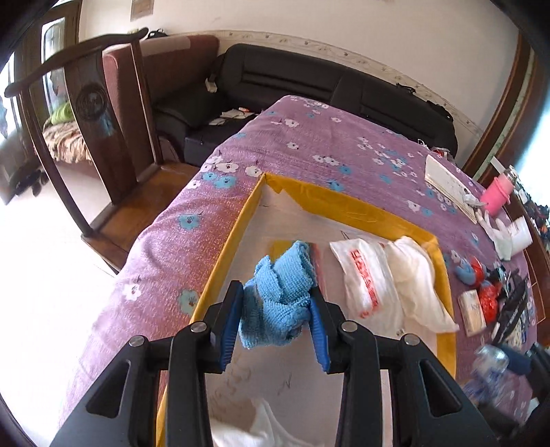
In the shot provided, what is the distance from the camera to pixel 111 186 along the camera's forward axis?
480mm

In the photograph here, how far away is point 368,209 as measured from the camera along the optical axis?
0.216 m

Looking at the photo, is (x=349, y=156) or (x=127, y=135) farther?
(x=127, y=135)

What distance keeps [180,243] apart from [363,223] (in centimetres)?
19.5

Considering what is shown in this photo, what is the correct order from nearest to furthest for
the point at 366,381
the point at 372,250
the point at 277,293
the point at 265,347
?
the point at 366,381
the point at 277,293
the point at 265,347
the point at 372,250

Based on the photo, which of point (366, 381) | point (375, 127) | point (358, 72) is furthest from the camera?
point (358, 72)

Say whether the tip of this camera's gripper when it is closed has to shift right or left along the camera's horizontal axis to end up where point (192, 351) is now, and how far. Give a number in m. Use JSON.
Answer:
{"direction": "left", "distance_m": 0.028}

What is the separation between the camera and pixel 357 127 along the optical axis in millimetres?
475

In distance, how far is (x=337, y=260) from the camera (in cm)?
21.0

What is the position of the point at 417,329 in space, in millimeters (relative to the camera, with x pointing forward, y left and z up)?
(161, -146, -100)

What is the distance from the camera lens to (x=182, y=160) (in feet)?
3.491

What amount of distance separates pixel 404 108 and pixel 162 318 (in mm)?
1629

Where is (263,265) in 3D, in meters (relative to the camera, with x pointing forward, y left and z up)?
(0.115, 0.006, -0.019)

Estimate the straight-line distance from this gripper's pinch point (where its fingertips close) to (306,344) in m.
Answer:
0.068

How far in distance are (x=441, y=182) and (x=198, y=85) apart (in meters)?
1.461

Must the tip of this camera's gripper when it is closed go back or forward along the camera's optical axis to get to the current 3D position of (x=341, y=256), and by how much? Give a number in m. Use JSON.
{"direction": "forward", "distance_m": 0.062}

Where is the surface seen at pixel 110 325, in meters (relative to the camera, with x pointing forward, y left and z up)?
(0.122, 0.135, -0.078)

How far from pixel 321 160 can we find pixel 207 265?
0.252m

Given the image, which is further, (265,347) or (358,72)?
(358,72)

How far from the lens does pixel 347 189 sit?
27.5 centimetres

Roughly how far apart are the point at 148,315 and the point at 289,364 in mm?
118

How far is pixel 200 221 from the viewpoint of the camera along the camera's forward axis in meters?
0.200

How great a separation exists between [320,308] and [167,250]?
5.78 inches

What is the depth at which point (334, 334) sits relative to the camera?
0.074m

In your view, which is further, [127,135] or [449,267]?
[127,135]

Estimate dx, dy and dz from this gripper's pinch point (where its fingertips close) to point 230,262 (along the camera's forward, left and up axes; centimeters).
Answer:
(4.3, 3.6, 0.8)

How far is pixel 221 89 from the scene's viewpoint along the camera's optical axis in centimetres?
116.3
